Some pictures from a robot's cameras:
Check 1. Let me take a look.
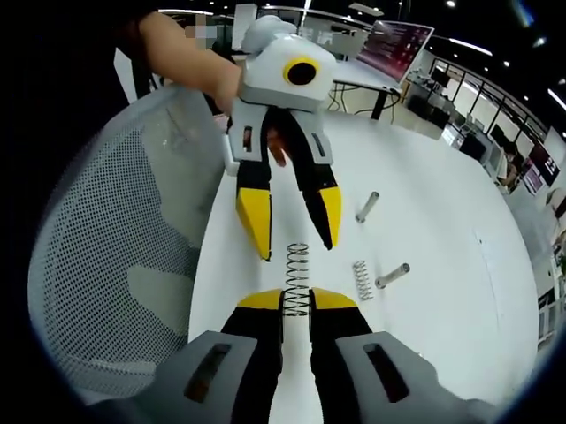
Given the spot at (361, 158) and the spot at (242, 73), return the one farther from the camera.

the spot at (361, 158)

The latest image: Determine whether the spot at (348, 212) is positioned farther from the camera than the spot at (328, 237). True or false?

true

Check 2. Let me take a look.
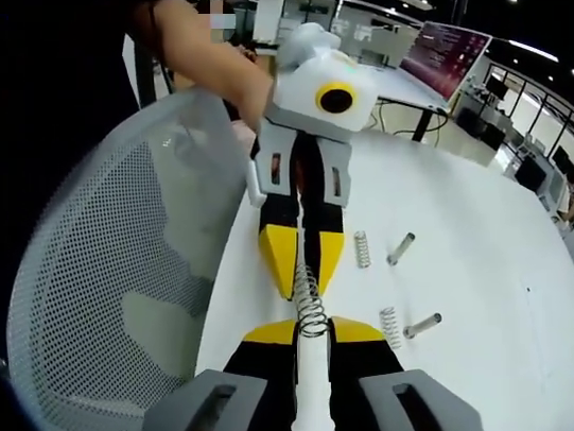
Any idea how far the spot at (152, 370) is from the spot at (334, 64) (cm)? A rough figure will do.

31 centimeters

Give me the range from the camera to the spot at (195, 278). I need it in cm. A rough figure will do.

25 centimeters

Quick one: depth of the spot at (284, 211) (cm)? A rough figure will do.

15 centimeters

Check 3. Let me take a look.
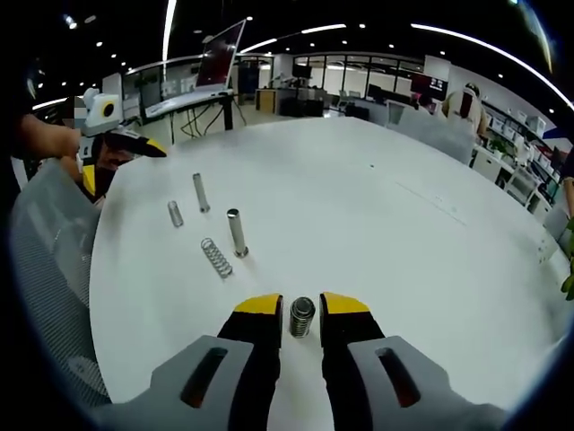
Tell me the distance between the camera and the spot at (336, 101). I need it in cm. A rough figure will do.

500 centimeters

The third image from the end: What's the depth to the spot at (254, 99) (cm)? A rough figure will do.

13 centimeters

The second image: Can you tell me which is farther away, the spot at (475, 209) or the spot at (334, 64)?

the spot at (475, 209)

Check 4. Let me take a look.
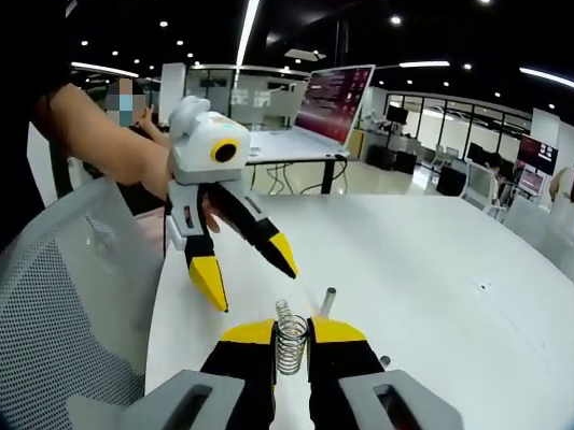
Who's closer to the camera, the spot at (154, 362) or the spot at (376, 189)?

the spot at (154, 362)

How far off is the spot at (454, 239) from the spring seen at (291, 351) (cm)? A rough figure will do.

65 centimeters

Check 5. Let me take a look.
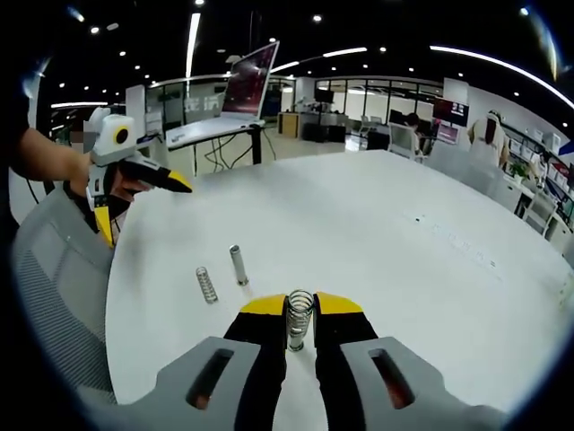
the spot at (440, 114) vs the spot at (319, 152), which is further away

the spot at (319, 152)

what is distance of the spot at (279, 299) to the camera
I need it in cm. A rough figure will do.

10 centimeters

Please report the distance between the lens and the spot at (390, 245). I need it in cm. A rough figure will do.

30 centimeters

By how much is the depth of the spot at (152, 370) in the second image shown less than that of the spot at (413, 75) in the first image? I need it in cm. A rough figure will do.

321 centimeters

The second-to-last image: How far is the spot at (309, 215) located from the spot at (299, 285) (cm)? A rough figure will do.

25 centimeters

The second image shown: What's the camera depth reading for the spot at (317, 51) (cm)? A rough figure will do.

12 centimeters

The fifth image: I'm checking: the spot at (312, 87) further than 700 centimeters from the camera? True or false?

false

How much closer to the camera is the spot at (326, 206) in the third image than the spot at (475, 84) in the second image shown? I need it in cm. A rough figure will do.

273 centimeters

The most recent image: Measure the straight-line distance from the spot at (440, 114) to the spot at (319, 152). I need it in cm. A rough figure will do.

261 centimeters

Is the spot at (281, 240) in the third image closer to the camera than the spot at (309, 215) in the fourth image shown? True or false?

true

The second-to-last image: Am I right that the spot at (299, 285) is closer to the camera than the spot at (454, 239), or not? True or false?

true

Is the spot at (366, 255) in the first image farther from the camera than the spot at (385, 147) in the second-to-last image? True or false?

false

